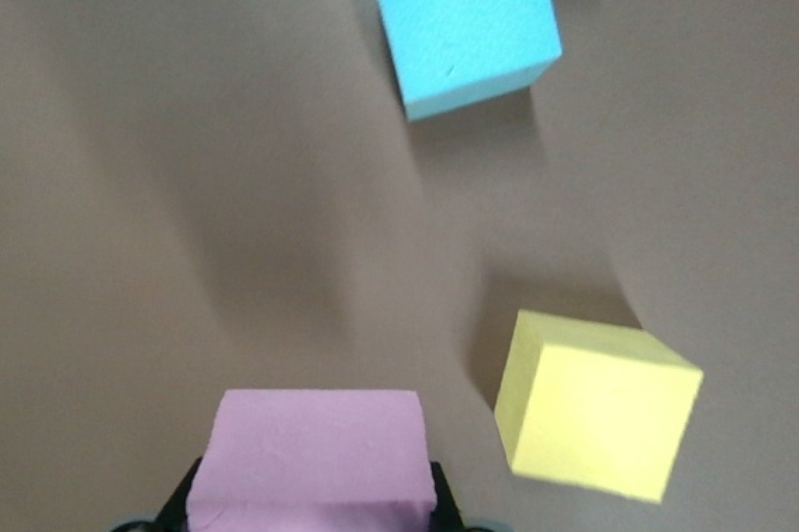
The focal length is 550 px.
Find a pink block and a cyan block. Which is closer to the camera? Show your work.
Pink block: pixel (312, 500), depth ≈ 12.1 cm
Cyan block: pixel (469, 19), depth ≈ 19.6 cm
Depths: 12.1 < 19.6
Closer: pink block
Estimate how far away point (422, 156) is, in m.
0.266
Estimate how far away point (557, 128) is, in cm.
25.6
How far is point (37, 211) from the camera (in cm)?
29.8
